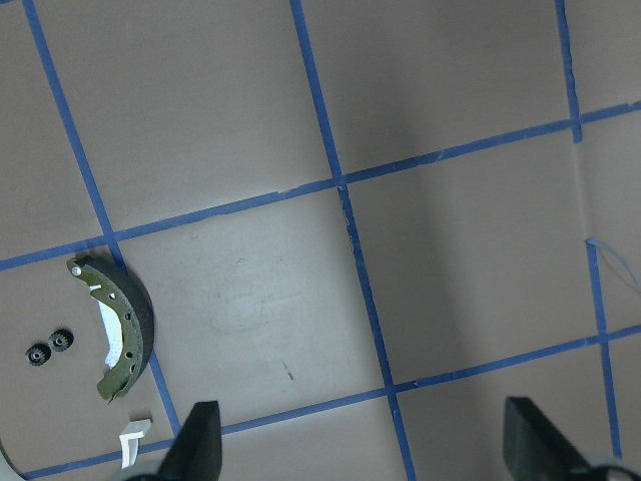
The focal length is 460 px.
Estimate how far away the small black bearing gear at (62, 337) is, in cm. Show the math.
True size ≈ 2.4 cm
Opposite edges: (52, 348), (69, 331)
Size in the image = √((69 - 52)² + (348 - 331)²) = 24 px
Distance = focal length · true size / size in the image = 460 · 2.4 / 24 = 46.0 cm
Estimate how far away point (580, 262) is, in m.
0.493
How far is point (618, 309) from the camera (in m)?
0.505
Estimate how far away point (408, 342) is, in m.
0.506
